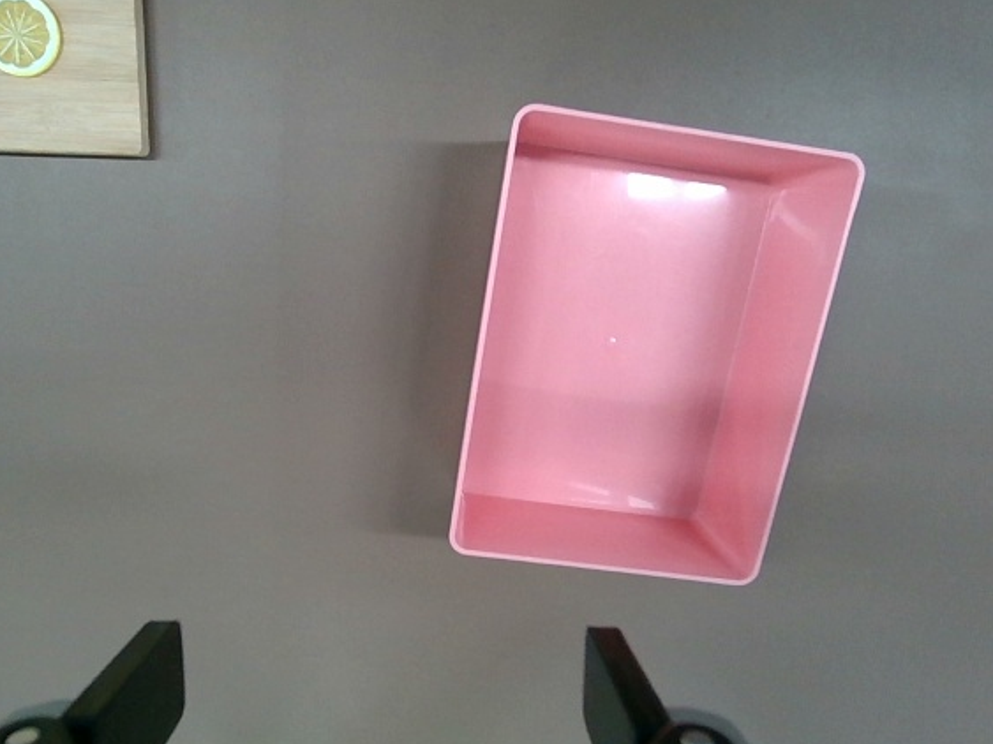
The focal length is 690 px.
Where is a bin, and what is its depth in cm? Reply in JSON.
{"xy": [641, 344], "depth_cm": 57.9}
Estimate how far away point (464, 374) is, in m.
0.584
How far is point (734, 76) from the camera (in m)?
0.532
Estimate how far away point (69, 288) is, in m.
0.560
